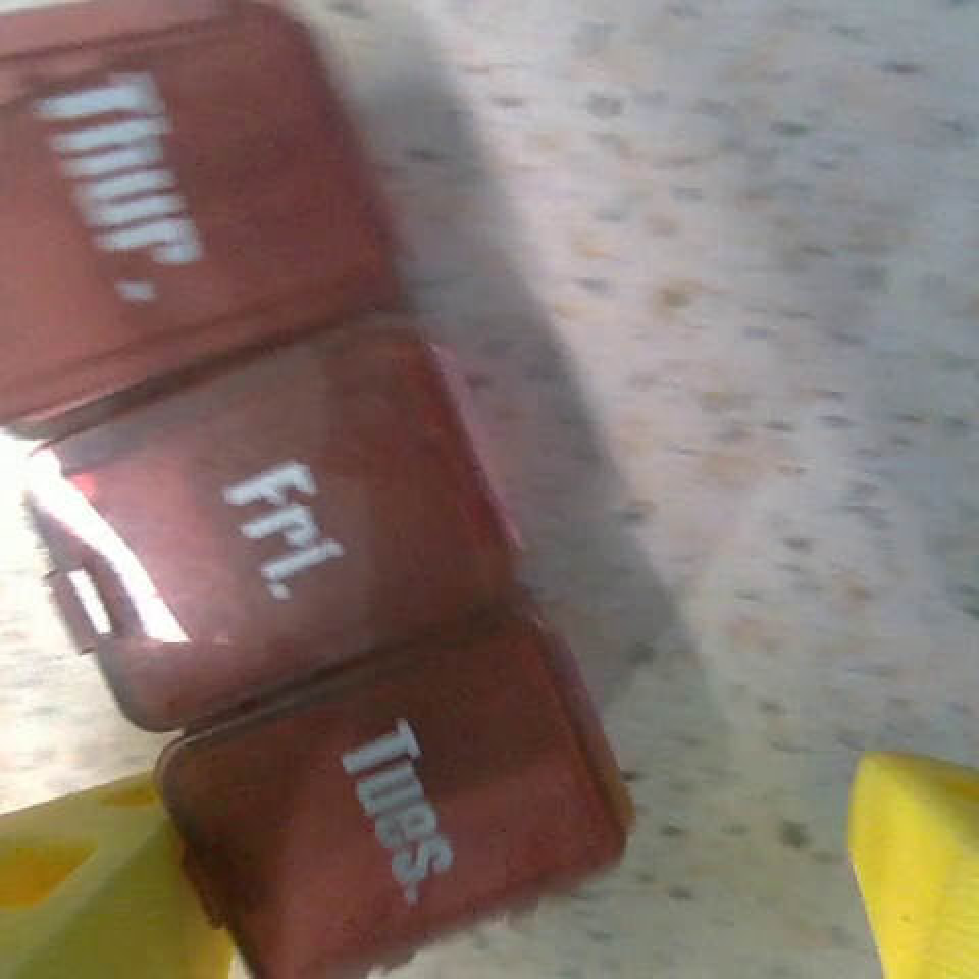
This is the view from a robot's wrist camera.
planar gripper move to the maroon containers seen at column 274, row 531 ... left 25mm, up 38mm
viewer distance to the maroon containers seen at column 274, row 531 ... 72mm
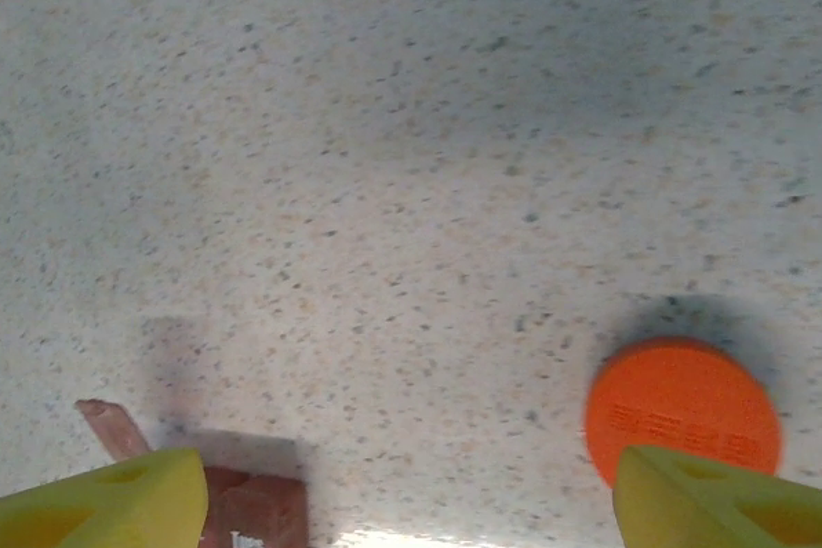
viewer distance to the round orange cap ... 149mm
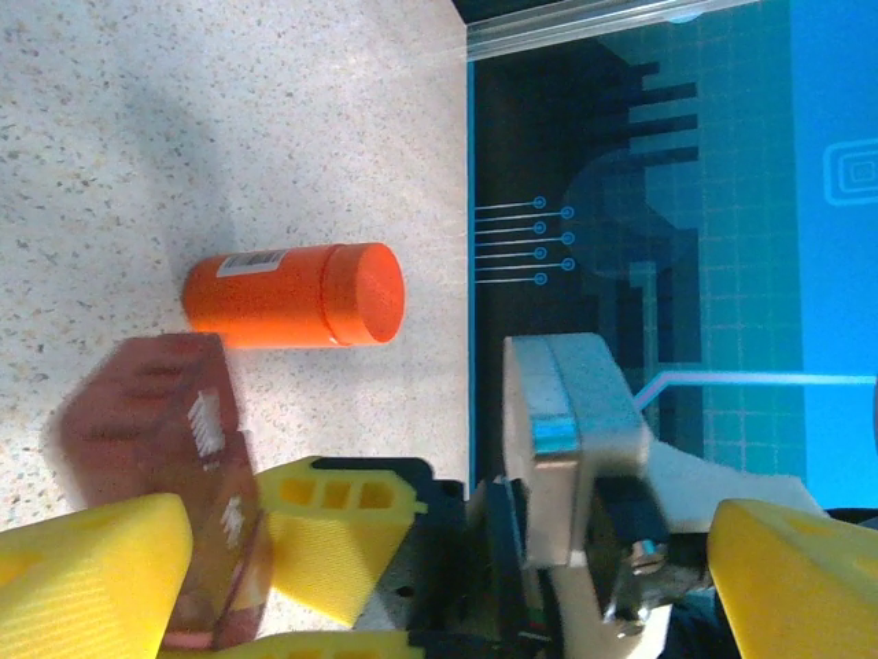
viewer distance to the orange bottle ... 256mm
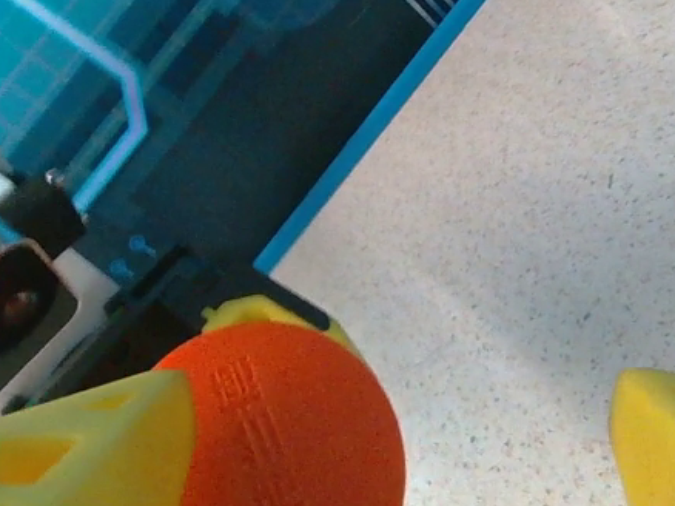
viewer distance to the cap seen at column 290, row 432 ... 107mm
